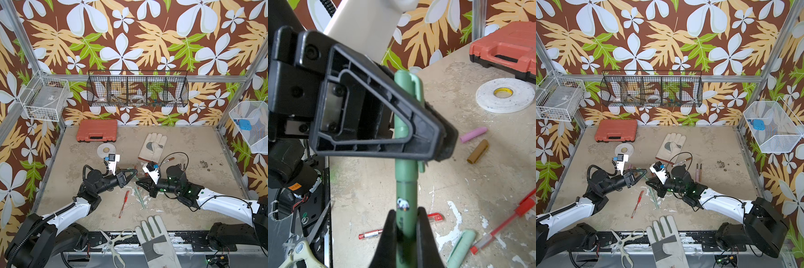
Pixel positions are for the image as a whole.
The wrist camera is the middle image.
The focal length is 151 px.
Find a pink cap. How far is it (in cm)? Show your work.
Pixel: (473, 134)
Edges: (460, 140), (486, 127)
Span in the image = sqrt((486 - 460)^2 + (140 - 127)^2) = 29 px
Actual span: about 6.1 cm
Depth = focal length * actual span / span in the image = 151 * 6.1 / 29 = 31.8 cm
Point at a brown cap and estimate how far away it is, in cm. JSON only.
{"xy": [478, 151], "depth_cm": 29.0}
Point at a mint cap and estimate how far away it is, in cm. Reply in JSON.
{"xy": [462, 246], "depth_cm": 20.9}
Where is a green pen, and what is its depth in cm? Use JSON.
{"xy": [405, 190], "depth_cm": 7.6}
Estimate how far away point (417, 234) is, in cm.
7.2
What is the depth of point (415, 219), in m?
0.078
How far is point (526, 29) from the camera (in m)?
0.440
